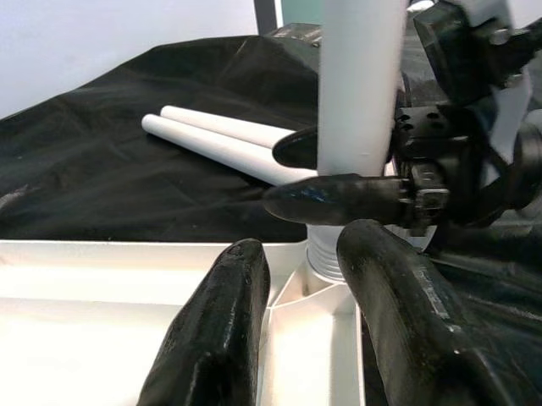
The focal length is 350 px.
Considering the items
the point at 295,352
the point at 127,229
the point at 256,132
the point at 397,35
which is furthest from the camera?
the point at 256,132

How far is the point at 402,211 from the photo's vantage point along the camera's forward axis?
0.163 meters

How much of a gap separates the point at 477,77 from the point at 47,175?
38.2 centimetres

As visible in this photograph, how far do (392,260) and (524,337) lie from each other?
19.0 centimetres

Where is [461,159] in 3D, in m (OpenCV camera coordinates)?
(0.089, -0.021, 0.161)

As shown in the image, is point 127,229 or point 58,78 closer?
point 127,229

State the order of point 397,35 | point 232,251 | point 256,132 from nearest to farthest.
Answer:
1. point 232,251
2. point 397,35
3. point 256,132

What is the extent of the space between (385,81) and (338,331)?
0.454 feet

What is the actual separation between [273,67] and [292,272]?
34.1cm

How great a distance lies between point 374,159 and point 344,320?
0.099 metres

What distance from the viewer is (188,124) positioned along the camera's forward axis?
401 millimetres

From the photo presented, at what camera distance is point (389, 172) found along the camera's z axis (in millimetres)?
183

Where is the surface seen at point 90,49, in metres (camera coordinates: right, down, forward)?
(-0.276, -0.231, 0.505)

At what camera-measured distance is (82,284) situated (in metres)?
0.238

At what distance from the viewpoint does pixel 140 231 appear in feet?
0.924

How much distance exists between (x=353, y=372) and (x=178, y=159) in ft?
0.893

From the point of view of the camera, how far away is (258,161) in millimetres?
319

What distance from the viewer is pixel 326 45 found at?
142 mm

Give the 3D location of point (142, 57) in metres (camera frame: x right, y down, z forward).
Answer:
(-0.207, -0.230, 0.533)

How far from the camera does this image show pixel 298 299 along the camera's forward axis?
0.664 ft

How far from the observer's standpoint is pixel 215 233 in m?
0.273

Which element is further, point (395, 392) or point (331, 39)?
point (331, 39)

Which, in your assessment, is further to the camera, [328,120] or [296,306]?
[296,306]
